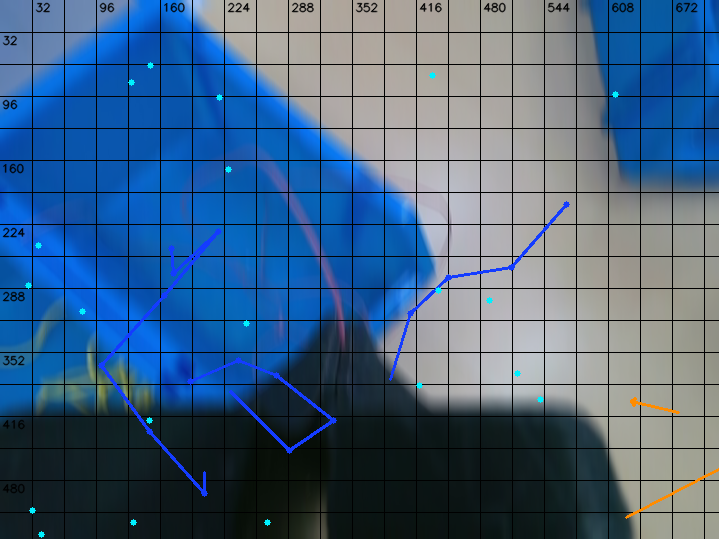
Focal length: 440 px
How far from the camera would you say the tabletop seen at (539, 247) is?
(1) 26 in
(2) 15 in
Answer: (2)
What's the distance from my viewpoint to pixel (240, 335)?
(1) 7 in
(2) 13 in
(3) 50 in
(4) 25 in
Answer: (2)
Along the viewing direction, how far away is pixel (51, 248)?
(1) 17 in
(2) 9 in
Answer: (2)
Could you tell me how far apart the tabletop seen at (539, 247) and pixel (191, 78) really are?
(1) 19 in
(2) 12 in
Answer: (2)
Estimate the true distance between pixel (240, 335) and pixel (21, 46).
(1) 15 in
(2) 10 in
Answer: (2)
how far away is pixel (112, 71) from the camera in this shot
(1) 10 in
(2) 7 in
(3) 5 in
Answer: (1)
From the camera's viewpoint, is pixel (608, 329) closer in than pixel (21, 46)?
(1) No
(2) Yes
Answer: (1)
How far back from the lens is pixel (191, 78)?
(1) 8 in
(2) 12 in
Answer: (2)
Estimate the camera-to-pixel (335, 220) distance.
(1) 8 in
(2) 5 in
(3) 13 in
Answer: (3)
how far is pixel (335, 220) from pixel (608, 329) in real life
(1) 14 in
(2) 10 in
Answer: (2)
